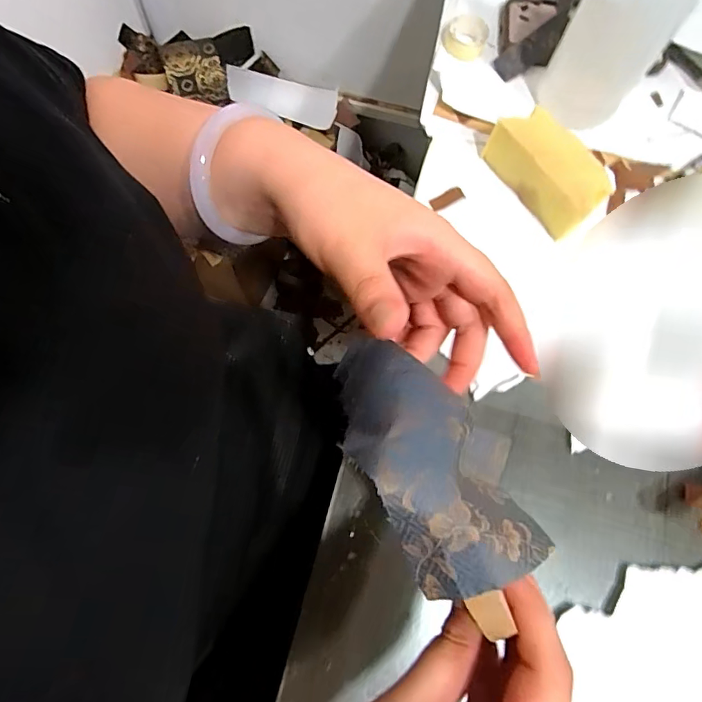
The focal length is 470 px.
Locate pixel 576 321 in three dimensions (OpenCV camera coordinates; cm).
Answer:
(18.3, -2.4, 38.0)

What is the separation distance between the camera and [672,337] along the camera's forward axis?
392 mm

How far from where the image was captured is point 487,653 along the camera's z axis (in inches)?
9.58

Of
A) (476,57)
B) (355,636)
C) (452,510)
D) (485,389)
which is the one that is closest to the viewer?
(452,510)

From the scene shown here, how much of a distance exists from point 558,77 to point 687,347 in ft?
0.89

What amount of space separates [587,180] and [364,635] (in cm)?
38.5

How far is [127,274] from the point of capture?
227mm

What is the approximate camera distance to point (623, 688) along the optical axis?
0.33 metres

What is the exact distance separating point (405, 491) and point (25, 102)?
0.740 ft

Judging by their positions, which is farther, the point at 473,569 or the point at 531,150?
the point at 531,150

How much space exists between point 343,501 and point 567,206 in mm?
302

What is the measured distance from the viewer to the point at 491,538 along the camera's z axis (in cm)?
16.9

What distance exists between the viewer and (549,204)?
1.307 feet

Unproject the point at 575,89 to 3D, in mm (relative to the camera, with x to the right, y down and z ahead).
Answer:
(212, -247, 429)

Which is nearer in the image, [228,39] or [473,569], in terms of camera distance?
[473,569]

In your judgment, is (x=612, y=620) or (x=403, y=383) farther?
(x=612, y=620)

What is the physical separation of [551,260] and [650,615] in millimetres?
273

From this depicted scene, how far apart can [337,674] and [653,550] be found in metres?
0.24

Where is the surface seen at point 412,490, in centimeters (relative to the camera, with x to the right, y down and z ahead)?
(2.2, 5.0, 17.0)

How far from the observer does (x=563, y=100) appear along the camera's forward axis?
0.44m

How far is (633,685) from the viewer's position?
328mm

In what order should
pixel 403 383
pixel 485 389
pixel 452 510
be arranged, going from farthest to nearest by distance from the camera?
pixel 485 389 > pixel 403 383 > pixel 452 510

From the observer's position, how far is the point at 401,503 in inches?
6.65
